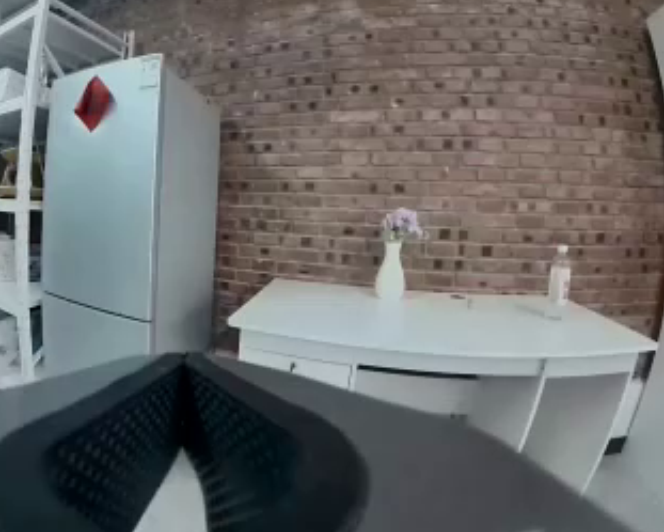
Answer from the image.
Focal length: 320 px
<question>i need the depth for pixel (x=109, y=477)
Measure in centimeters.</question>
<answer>The depth is 6.6 centimeters.</answer>
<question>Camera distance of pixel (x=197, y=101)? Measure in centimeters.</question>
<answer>It's roughly 101.8 centimeters from the lens.</answer>
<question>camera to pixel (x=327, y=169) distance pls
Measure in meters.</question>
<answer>I'd say 1.347 meters.</answer>
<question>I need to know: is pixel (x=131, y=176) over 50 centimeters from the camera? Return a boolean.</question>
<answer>true</answer>
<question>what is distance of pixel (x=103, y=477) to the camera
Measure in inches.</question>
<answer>The camera is 2.5 inches from pixel (x=103, y=477).</answer>
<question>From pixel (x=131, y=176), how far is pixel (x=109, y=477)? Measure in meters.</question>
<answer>Roughly 0.941 meters in a straight line.</answer>
